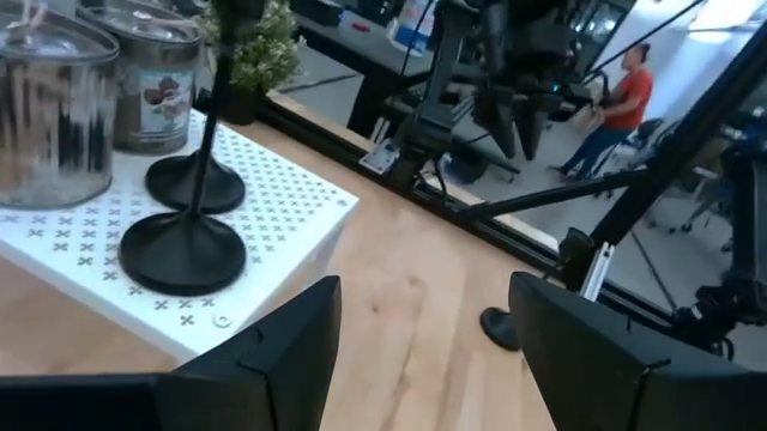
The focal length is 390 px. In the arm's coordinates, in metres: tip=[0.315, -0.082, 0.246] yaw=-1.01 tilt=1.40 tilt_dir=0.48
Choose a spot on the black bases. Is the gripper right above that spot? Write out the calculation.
Black bases: at (180, 250)
Where the gripper would land: below the picture
Offset right in the picture ≈ -0.091 m
Offset up in the picture ≈ 0.090 m
Picture right, in the arm's axes = (cos(yaw), sin(yaw)) = (cos(-1.01), sin(-1.01)) = (0.532, -0.847)
Picture up, in the arm's axes = (-sin(yaw), cos(yaw)) = (0.847, 0.532)
Move = offset right * picture right + offset up * picture up = -0.091 * (0.532, -0.847) + 0.090 * (0.847, 0.532) = (0.028, 0.125) m
Target = tip + move = (0.315, -0.082) + (0.028, 0.125) = (0.343, 0.043) m
Length of the move = sqrt(0.028^2 + 0.125^2) = 0.128 m
Lined up (within 0.02 m)? 0.128 >= 0.02, so no
